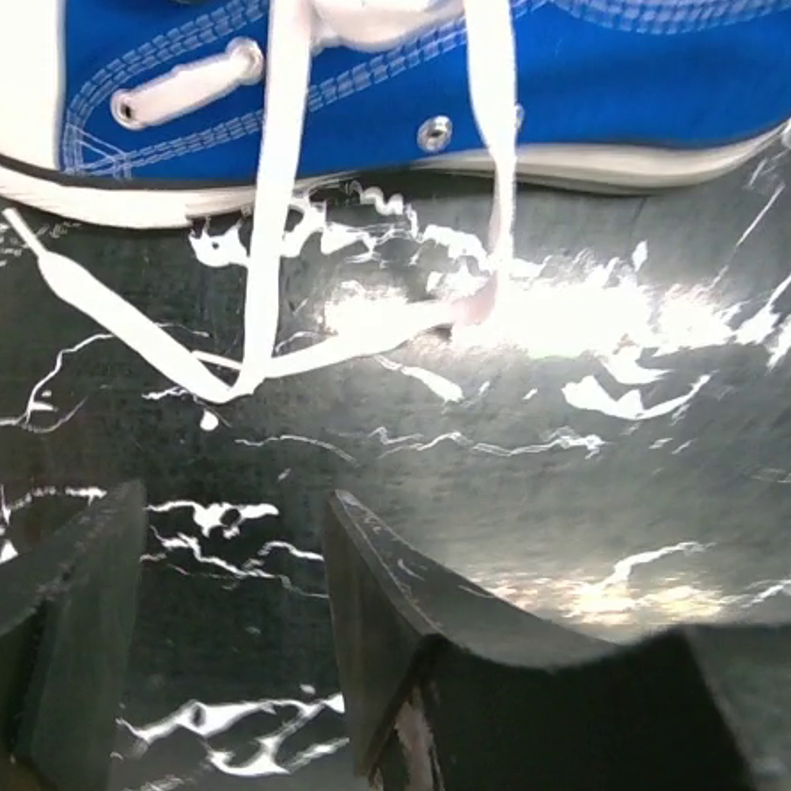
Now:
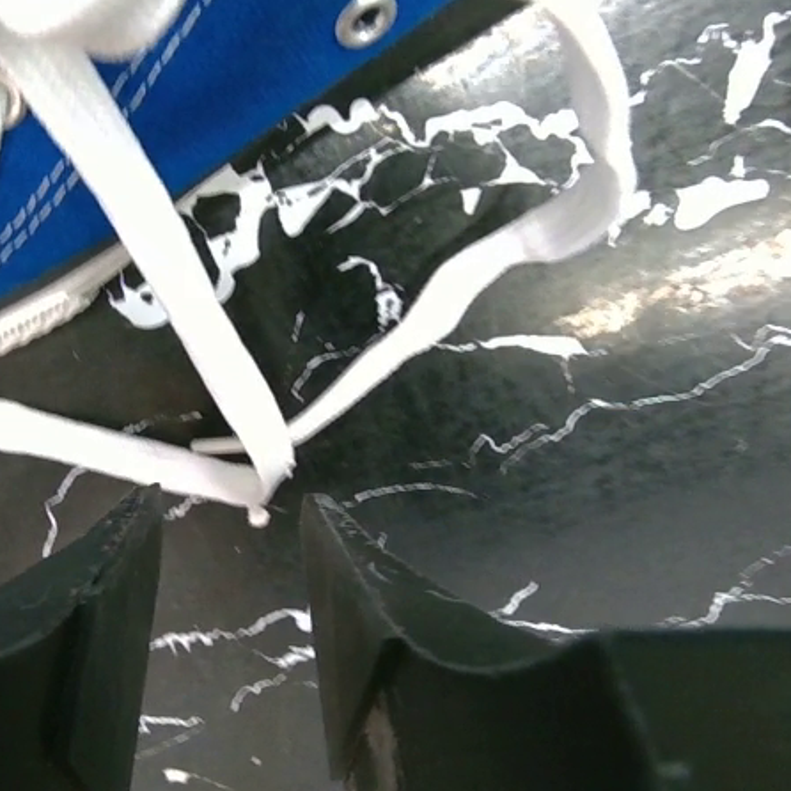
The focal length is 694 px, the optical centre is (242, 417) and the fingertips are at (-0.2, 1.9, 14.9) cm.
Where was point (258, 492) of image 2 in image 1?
[221, 404]
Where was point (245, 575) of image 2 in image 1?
[178, 462]
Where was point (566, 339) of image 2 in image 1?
[453, 386]
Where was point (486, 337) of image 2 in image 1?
[408, 364]
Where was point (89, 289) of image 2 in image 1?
[194, 214]
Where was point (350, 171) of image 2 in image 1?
[374, 230]
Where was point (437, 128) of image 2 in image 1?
[430, 235]
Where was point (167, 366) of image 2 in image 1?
[203, 295]
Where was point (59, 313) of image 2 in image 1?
[164, 219]
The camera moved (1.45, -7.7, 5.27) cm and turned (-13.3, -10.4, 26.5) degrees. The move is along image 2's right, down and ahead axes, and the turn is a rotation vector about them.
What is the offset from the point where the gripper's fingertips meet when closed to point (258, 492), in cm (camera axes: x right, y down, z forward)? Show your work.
Match in image 1: (221, 404)
Lens distortion: small
Without the rotation = (221, 404) rotated by (13.3, 10.4, -26.5) degrees = (303, 225)
Parallax in y = 225 - 492 = -267 px
Pixels from centre = 225 - 417 = -192 px
Depth = (focal length * move down - pixels from centre * move ahead) / parallax = (694 * (-7.7) - (-192) * 5.27) / (-267) = (-5343.8 - (-1011.84)) / (-267) = -4331.96 / (-267) = 16.2 cm
Right of the camera = (x - centre x) * depth / focal length = (258 - 242) * 16.2 / 694 = 0.4 cm
Down from the camera = (y - centre y) * depth / focal length = (492 - 417) * 16.2 / 694 = 1.8 cm
From the fingertips = (right, down, depth) - fingertips = (0.4, 1.8, 16.2) - (-0.2, 1.9, 14.9) = (0.6, -0.1, 1.3) cm
Between the fingers? maybe
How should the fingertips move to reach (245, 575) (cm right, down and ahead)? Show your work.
Match in image 1: (178, 462)
Lens distortion: small
Without the rotation = (178, 462) rotated by (13.3, 10.4, -26.5) degrees = (290, 300)
Parallax in y = 300 - 575 = -275 px
Pixels from centre = 300 - 417 = -117 px
Depth = (focal length * move down - pixels from centre * move ahead) / parallax = (694 * (-7.7) - (-117) * 5.27) / (-275) = (-5343.8 - (-616.59)) / (-275) = -4727.21 / (-275) = 17.2 cm
Right of the camera = (x - centre x) * depth / focal length = (245 - 242) * 17.2 / 694 = 0.1 cm
Down from the camera = (y - centre y) * depth / focal length = (575 - 417) * 17.2 / 694 = 3.9 cm
From the fingertips = (right, down, depth) - fingertips = (0.1, 3.9, 17.2) - (-0.2, 1.9, 14.9) = (0.3, 2.0, 2.3) cm
Between the fingers? no
